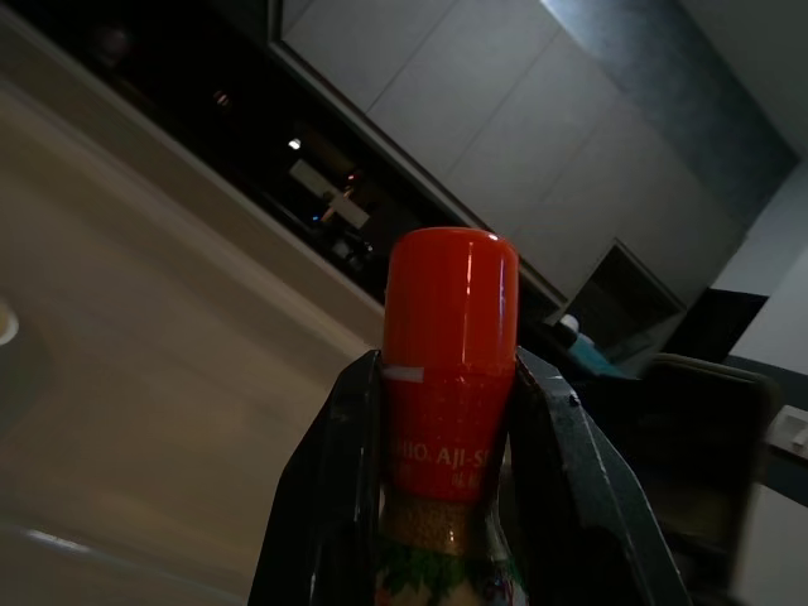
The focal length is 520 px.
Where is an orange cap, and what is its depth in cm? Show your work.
Pixel: (452, 283)
Endpoints: (447, 369), (457, 229)
Span in the image = sqrt((457 - 447)^2 + (369 - 229)^2) = 140 px
True span ≈ 2.6 cm
Distance = focal length * true span / span in the image = 520 * 2.6 / 140 = 9.7 cm
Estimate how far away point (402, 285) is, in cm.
9.6
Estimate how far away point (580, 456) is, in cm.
7.2
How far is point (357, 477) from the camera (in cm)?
7.0
